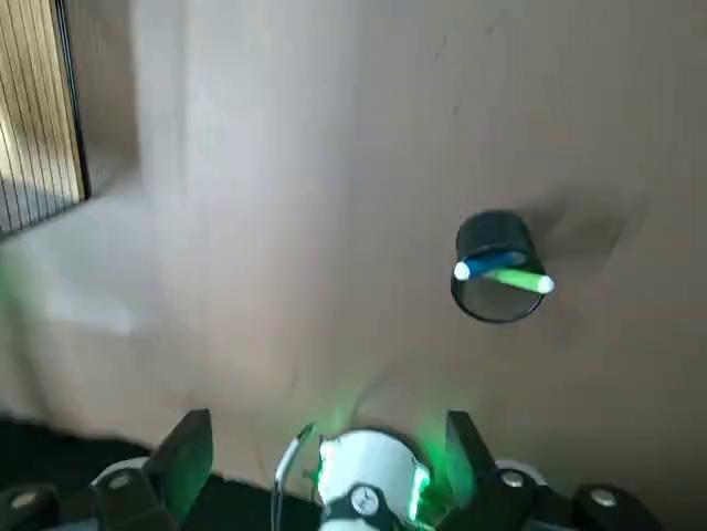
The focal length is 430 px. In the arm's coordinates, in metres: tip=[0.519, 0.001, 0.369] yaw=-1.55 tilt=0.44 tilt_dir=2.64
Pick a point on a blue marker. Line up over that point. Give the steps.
Blue marker: at (470, 268)
Going straight down, the gripper lands at: (423, 161)
Error right in the picture ≈ 0.058 m
Error up in the picture ≈ -0.072 m
Picture right, in the arm's axes = (cos(yaw), sin(yaw)) = (cos(-1.55), sin(-1.55)) = (0.021, -1.000)
Picture up, in the arm's axes = (-sin(yaw), cos(yaw)) = (1.000, 0.021)
Move = error right · picture right + error up · picture up = 0.058 · (0.021, -1.000) + (-0.072) · (1.000, 0.021) = (-0.071, -0.060) m
Target = tip + move = (0.519, 0.001) + (-0.071, -0.060) = (0.448, -0.059) m
Length of the move = √((-0.071)² + (-0.060)²) = 0.093 m
Lined up before moving (within 0.02 m)? 0.093 ≥ 0.02, so no
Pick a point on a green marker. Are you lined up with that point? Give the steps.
Green marker: at (526, 281)
Going straight down, the gripper lands at: (423, 161)
Error right in the picture ≈ 0.111 m
Error up in the picture ≈ -0.085 m
Picture right, in the arm's axes = (cos(yaw), sin(yaw)) = (cos(-1.55), sin(-1.55)) = (0.021, -1.000)
Picture up, in the arm's axes = (-sin(yaw), cos(yaw)) = (1.000, 0.021)
Move = error right · picture right + error up · picture up = 0.111 · (0.021, -1.000) + (-0.085) · (1.000, 0.021) = (-0.083, -0.113) m
Target = tip + move = (0.519, 0.001) + (-0.083, -0.113) = (0.436, -0.112) m
Length of the move = √((-0.083)² + (-0.113)²) = 0.140 m
Lined up (within 0.02 m)? 0.140 ≥ 0.02, so no
